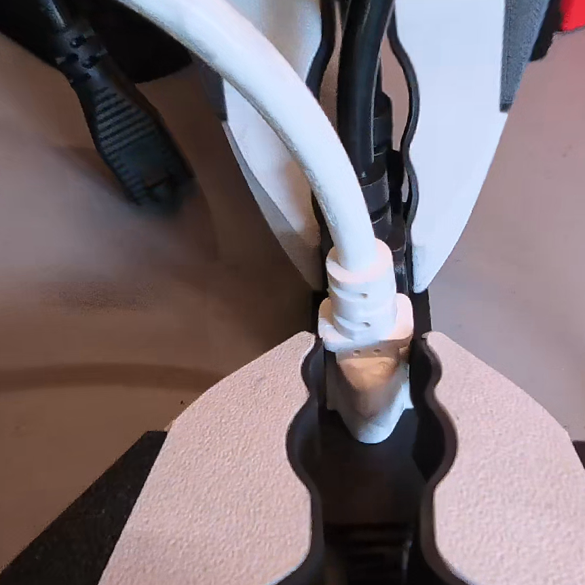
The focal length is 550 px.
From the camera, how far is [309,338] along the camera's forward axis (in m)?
0.124

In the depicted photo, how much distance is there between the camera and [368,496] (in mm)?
159

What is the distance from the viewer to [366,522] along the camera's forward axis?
0.154 meters

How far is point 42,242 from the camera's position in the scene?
253mm

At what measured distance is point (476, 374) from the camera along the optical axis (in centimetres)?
10.5

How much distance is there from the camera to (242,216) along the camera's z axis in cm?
24.6

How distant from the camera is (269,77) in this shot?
89mm

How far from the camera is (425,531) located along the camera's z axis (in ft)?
0.230

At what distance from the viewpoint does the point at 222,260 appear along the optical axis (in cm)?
23.1

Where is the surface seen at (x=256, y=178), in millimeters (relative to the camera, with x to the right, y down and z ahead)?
(-8, -30, 161)
